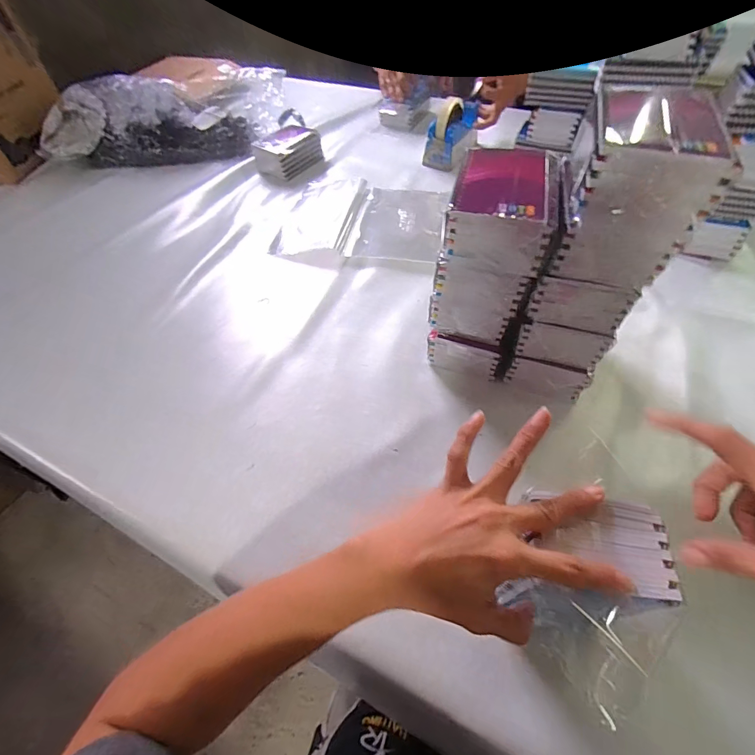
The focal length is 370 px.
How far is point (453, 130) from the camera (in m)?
0.795
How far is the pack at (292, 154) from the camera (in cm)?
84.1
